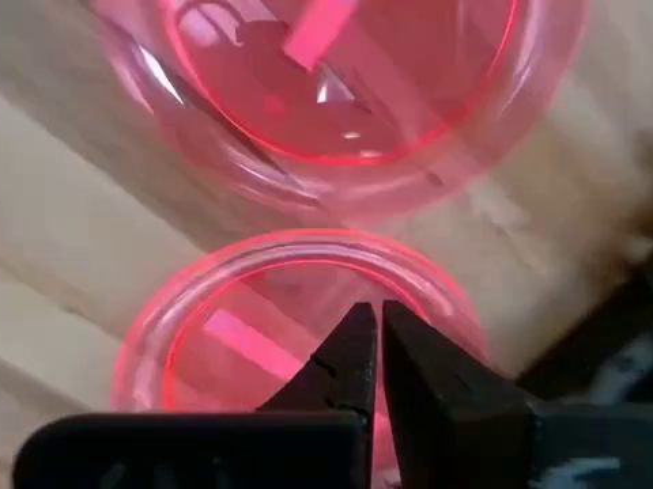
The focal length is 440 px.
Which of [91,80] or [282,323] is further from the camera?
[282,323]

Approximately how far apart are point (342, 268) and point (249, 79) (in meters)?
0.081

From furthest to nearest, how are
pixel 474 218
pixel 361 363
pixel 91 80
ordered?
pixel 474 218, pixel 91 80, pixel 361 363

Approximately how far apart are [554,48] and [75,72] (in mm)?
170

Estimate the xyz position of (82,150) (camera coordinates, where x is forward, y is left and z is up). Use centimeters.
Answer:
(15.6, 8.6, 3.3)

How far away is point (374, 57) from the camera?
156 mm

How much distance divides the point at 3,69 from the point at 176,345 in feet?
0.383

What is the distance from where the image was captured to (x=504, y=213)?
183mm

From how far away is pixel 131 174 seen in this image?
0.161 meters

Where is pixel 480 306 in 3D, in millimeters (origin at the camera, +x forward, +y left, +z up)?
(198, -70, -28)

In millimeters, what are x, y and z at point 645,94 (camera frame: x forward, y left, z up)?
(171, -127, 60)

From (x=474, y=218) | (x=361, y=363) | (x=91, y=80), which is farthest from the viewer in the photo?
(x=474, y=218)

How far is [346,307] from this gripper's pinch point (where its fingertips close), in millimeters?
82

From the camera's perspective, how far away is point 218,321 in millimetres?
186

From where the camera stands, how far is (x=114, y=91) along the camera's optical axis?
0.150 meters

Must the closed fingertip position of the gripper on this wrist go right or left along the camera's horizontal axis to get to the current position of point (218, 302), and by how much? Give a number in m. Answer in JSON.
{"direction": "left", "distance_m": 0.058}

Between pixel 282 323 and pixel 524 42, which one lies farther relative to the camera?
pixel 282 323

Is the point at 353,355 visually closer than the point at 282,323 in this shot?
Yes

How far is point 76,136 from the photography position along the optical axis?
154mm

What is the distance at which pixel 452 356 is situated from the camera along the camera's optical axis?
0.242ft

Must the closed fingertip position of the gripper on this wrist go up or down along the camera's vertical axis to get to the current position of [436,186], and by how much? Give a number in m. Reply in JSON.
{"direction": "up", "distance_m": 0.042}

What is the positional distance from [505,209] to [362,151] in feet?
0.218

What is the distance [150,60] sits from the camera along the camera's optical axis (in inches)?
5.84

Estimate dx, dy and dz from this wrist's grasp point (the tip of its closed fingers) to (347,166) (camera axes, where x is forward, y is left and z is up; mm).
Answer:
(60, 5, 49)

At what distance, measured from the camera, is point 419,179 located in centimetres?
17.4

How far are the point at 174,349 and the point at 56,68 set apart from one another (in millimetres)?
114

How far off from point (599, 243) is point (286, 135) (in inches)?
5.74
